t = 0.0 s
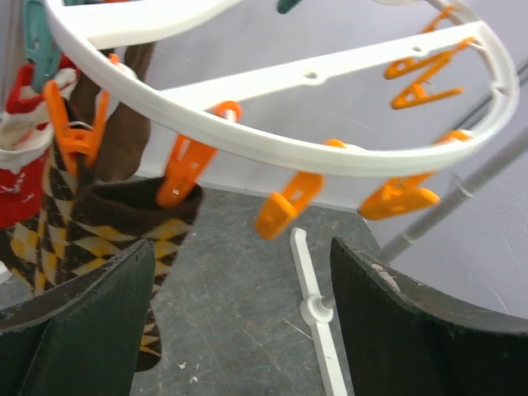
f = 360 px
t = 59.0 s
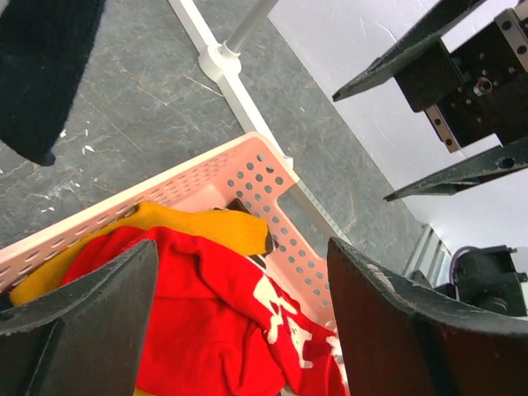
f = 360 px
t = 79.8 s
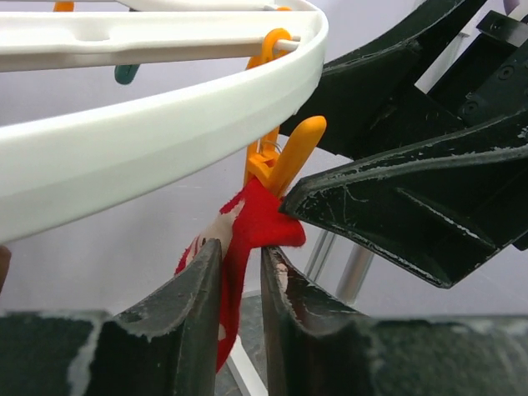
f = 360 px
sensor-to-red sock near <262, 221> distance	13.3 centimetres
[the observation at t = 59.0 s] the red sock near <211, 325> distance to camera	24.0 centimetres
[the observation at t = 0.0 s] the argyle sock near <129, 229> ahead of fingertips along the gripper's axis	4.2 centimetres
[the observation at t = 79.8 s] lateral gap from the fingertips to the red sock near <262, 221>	0.8 centimetres right
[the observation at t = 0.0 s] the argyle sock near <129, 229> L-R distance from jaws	6.6 centimetres left
